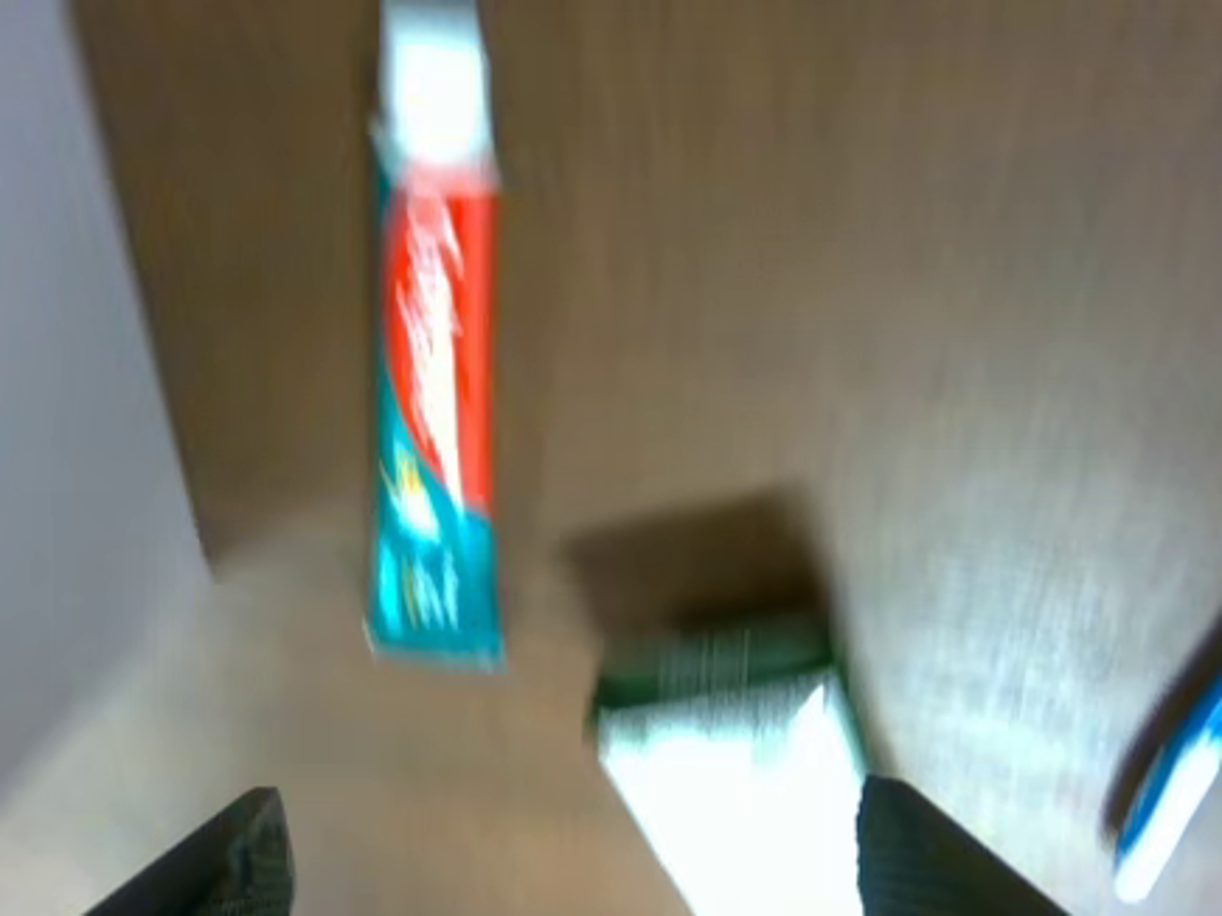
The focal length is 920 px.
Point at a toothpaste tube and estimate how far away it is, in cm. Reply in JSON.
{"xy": [431, 619], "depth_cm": 22.2}
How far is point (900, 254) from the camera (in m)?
0.17
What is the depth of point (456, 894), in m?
0.29
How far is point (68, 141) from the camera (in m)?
0.18
